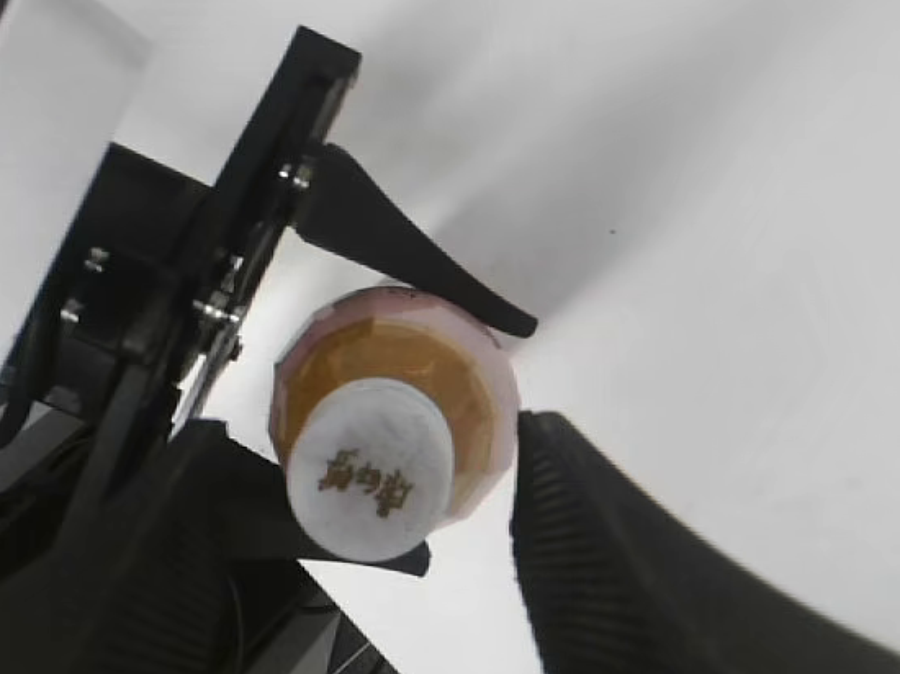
**Question:** narrower than 60 millimeters, the white cap? Reply YES or NO.
**Answer:** YES

**Question:** Where along the depth axis is the white cap, counting from the camera?
**Answer:** Roughly 141 millimeters

